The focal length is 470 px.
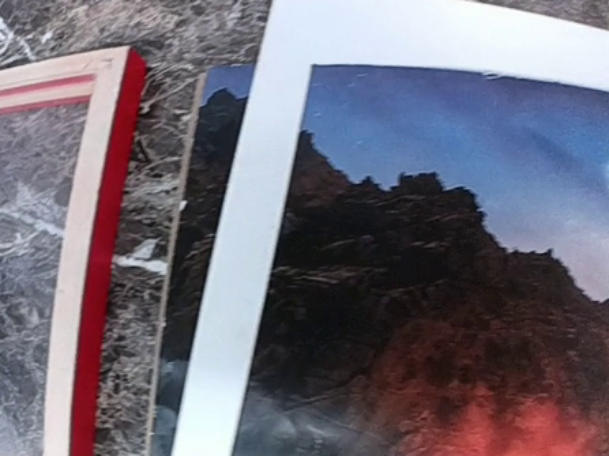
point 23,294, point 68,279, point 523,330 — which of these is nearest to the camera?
point 523,330

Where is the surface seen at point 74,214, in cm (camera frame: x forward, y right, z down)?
(19.4, -10.4, -0.7)

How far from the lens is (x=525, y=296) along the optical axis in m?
0.17

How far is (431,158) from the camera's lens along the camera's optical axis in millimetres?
186

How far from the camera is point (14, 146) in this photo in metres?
0.23

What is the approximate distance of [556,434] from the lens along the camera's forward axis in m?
0.15

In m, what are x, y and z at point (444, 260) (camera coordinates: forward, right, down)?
(0.177, 0.055, 0.012)

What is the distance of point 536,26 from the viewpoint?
19.3 cm

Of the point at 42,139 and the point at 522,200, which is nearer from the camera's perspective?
the point at 522,200

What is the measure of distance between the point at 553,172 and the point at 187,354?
0.563 feet

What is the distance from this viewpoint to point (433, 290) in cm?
17.5

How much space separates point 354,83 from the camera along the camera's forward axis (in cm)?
19.9

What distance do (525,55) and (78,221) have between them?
217 mm

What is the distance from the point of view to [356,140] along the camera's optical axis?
0.19m

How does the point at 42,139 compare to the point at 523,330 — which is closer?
the point at 523,330

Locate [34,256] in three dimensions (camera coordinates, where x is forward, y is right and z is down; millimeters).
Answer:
(216, -141, 14)

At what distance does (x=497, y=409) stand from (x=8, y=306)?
0.793 ft

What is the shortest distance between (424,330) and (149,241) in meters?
0.13

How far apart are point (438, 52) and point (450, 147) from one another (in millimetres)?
48

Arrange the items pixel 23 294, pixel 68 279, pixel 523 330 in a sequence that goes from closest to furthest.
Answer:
pixel 523 330 < pixel 68 279 < pixel 23 294

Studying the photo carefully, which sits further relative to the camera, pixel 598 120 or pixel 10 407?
pixel 10 407

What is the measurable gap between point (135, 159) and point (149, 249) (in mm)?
47

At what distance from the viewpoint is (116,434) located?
0.19 meters
